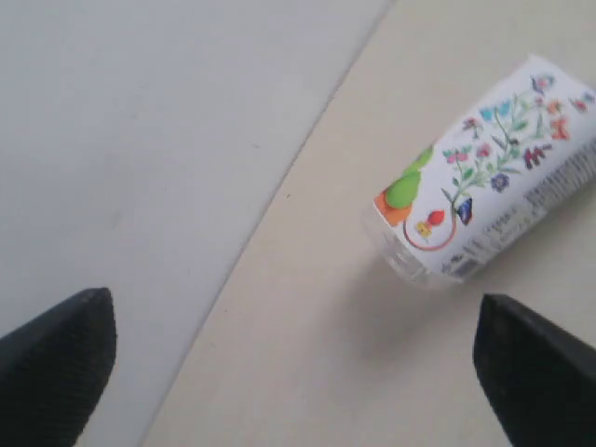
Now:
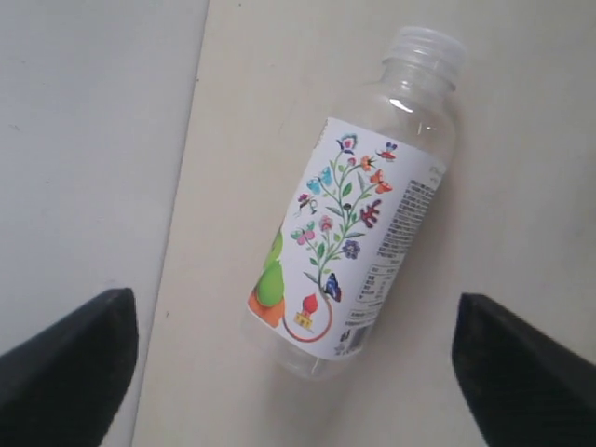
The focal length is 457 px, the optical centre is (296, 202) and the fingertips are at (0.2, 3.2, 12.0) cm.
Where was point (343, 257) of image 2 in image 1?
[488, 187]
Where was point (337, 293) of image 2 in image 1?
[467, 217]
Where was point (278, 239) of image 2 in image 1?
[427, 153]
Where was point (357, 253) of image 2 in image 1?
[504, 188]
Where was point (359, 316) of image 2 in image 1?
[478, 247]
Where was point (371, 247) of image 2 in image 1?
[521, 187]
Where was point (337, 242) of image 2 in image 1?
[488, 171]
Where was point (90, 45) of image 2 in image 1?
out of view
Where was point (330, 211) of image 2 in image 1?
[493, 141]
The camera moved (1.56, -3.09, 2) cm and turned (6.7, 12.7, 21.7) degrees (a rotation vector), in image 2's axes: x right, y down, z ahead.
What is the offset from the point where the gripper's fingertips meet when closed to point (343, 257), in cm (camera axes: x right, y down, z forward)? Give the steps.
In image 1: (488, 187)
Lens distortion: small
With the camera's turn undone = (488, 187) rotated by (-6.7, -12.7, -21.7) degrees = (371, 192)
Parallax in y = 192 - 257 = -65 px
Pixels from centre = 192 - 202 = -10 px
Depth = (focal length * move down - pixels from centre * move ahead) / parallax = (457 * (-3.09) - (-10) * 2) / (-65) = (-1412.13 - (-20)) / (-65) = -1392.13 / (-65) = 21.4 cm
Right of the camera = (x - centre x) * depth / focal length = (343 - 296) * 21.4 / 457 = 2.2 cm
Down from the camera = (y - centre y) * depth / focal length = (257 - 202) * 21.4 / 457 = 2.6 cm
From the fingertips = (right, down, depth) - fingertips = (2.2, 2.6, 21.4) - (0.2, 3.2, 12.0) = (2.0, -0.6, 9.4) cm
Is that point where the fingertips would close? no
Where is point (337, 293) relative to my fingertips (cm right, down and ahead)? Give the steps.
In image 1: (467, 217)
Lens distortion: small
With the camera's turn undone = (467, 217) rotated by (-6.7, -12.7, -21.7) degrees = (365, 225)
Parallax in y = 225 - 293 = -68 px
Pixels from centre = 225 - 202 = 23 px
Depth = (focal length * move down - pixels from centre * move ahead) / parallax = (457 * (-3.09) - 23 * 2) / (-68) = (-1412.13 - 46) / (-68) = -1458.13 / (-68) = 21.4 cm
Right of the camera = (x - centre x) * depth / focal length = (337 - 296) * 21.4 / 457 = 1.9 cm
Down from the camera = (y - centre y) * depth / focal length = (293 - 202) * 21.4 / 457 = 4.3 cm
From the fingertips = (right, down, depth) - fingertips = (1.9, 4.3, 21.4) - (0.2, 3.2, 12.0) = (1.7, 1.1, 9.4) cm
Is that point where the fingertips would close? no
